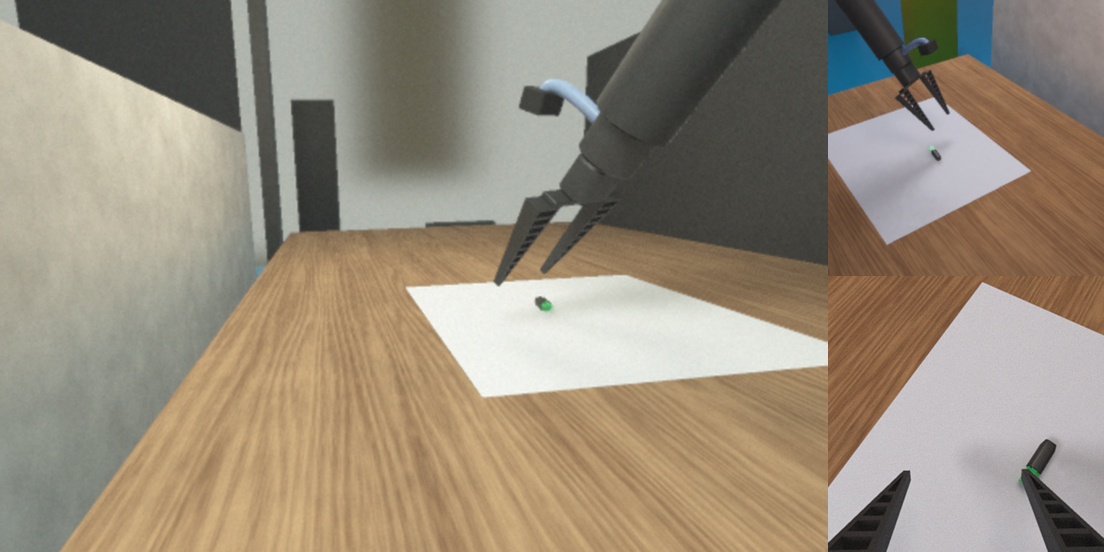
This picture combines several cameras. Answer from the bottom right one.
> Work out whether the plug seen at [1040, 458] or the point at [1070, 342] is the more distant one.
The point at [1070, 342]
> Work out whether the point at [858, 409] or the point at [949, 525] is the more distant one.
The point at [858, 409]
> Work out whether the point at [982, 328] or the point at [876, 417] is the more distant one.
The point at [982, 328]
> Looking at this photo, what's the depth of the point at [1103, 510]?
Roughly 21.6 centimetres
> What's the length of the vector from the point at [1103, 510] to the plug seen at [1040, 458]?
Roughly 7.0 centimetres
> In this picture, how far from the camera is the point at [952, 398]?
Roughly 25.1 centimetres
> what is distance between the point at [858, 409] and the point at [1070, 342]
Roughly 24.0 centimetres
